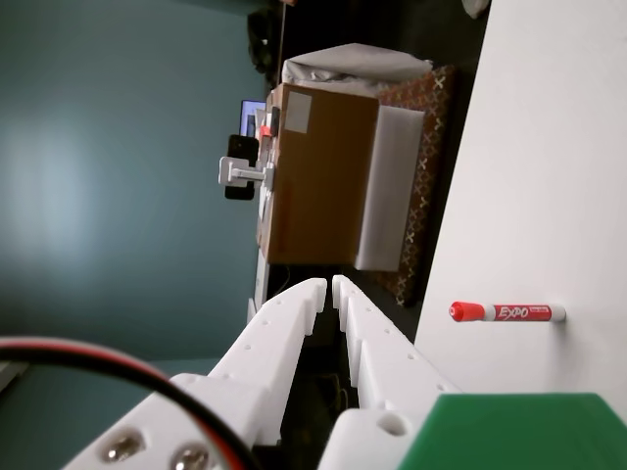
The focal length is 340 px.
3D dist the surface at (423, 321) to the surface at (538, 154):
0.27 metres
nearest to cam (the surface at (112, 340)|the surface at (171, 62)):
the surface at (171, 62)
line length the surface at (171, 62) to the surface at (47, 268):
1.78 metres
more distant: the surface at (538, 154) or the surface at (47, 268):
the surface at (47, 268)
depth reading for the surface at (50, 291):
2.59 metres
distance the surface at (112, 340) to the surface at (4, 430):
0.88 metres
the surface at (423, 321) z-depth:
0.51 metres
